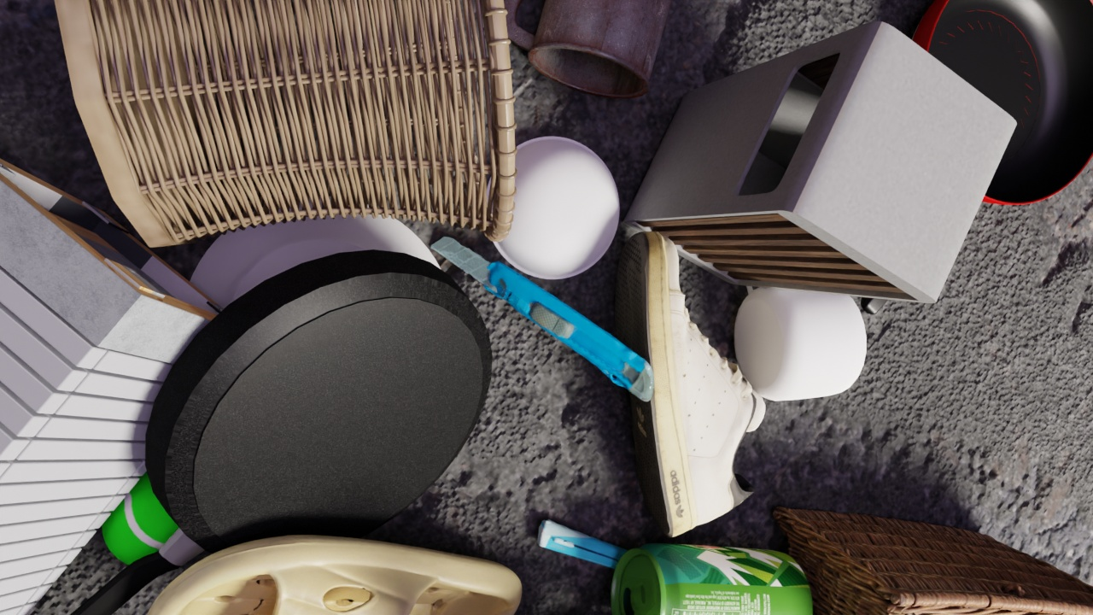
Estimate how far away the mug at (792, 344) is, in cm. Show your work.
Edges: (734, 344), (867, 344)
Real size across the view ≈ 10.8 cm
Size in the image = 867 - 734 = 133 px
Focal length ≈ 780 px
Depth = focal length * real size / size in the image = 780 * 10.8 / 133 = 63.3 cm
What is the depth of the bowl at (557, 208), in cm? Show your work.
Edges: (557, 136), (557, 279)
Real size across the view ≈ 10.8 cm
Size in the image = 279 - 136 = 143 px
Depth = focal length * real size / size in the image = 780 * 10.8 / 143 = 58.9 cm
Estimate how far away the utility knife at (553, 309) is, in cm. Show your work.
Edges: (444, 236), (653, 389)
Real size across the view ≈ 18.7 cm
Size in the image = sqrt((653 - 444)^2 + (389 - 236)^2) = 259 px
Depth = focal length * real size / size in the image = 780 * 18.7 / 259 = 56.3 cm
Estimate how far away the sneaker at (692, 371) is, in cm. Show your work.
Edges: (645, 230), (690, 531)
Real size across the view ≈ 23.6 cm
Size in the image = sqrt((690 - 645)^2 + (531 - 230)^2) = 304 px
Depth = focal length * real size / size in the image = 780 * 23.6 / 304 = 60.6 cm
